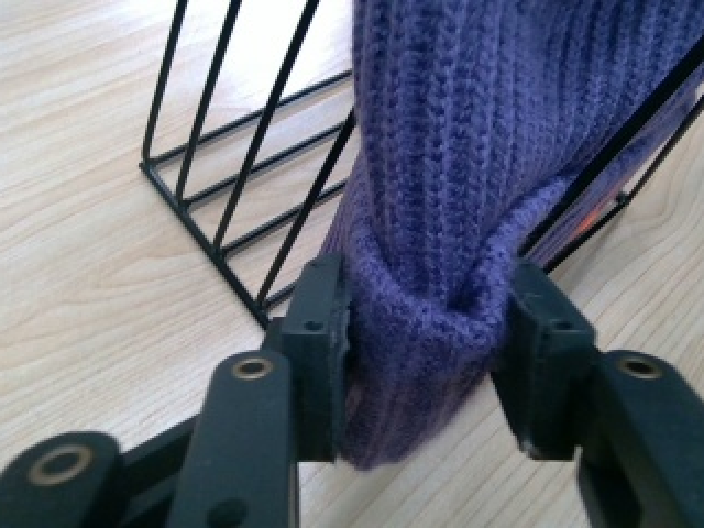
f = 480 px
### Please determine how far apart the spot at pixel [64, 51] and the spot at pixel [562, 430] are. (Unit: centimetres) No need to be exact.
31 cm

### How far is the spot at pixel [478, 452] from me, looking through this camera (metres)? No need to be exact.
0.18 m

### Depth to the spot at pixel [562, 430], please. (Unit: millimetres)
73 mm

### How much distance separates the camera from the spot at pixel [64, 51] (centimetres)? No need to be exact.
27 cm

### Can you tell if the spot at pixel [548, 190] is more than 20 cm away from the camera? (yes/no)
No

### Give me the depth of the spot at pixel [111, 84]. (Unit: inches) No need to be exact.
10 in

